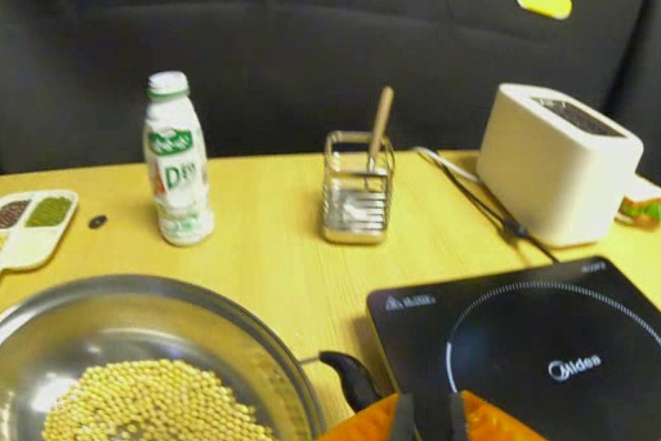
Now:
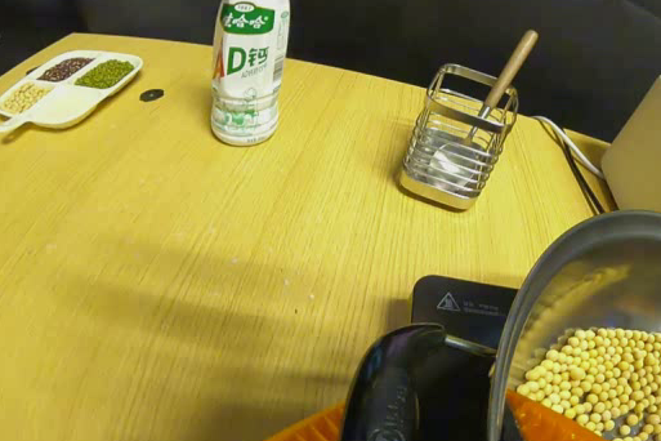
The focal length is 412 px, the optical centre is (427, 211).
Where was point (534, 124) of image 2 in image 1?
[412, 156]
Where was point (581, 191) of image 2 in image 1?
[466, 197]
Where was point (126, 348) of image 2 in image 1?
[185, 413]
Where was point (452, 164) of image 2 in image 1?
[360, 210]
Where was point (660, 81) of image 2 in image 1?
[500, 91]
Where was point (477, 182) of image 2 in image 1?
[383, 218]
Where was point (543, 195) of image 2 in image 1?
[436, 210]
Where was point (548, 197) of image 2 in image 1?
[441, 211]
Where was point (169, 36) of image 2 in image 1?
[84, 163]
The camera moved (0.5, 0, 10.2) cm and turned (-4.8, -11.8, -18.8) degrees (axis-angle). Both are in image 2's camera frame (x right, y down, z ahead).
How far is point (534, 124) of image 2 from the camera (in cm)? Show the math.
Match in image 1: (412, 156)
Lens distortion: too large to triangulate
Depth ≈ 56.6 cm
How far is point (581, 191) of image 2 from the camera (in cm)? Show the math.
Match in image 1: (466, 197)
Lens distortion: too large to triangulate
Depth ≈ 46.4 cm
